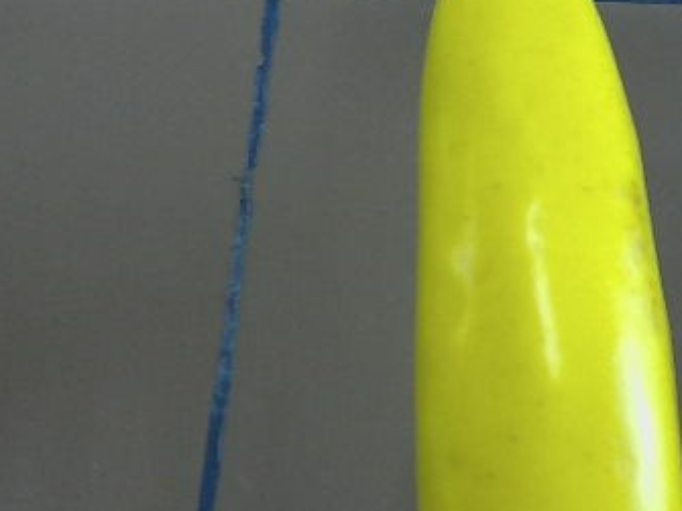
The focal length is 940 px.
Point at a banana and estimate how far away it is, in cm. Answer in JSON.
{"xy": [552, 473], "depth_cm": 12.4}
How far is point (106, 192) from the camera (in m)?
0.529
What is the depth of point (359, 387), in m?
0.476
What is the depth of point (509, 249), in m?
0.135
